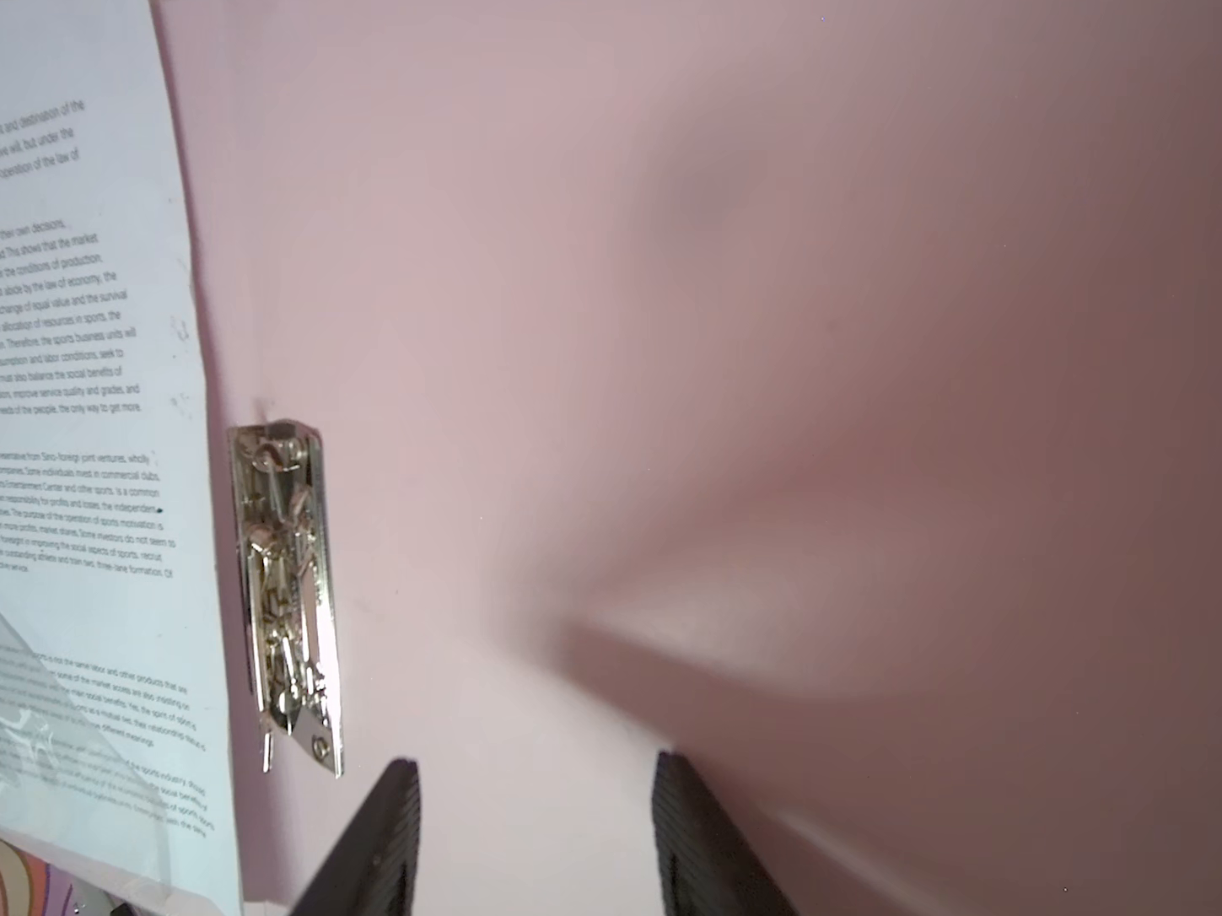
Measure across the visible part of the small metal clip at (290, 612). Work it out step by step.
True size ≈ 9.1 cm
Edges: (273, 421), (302, 747)
Apparent size = √((302 - 273)² + (747 - 421)²) = 327 px
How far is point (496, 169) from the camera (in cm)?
8.9
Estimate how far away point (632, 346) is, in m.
0.081
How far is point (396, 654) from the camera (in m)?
0.133
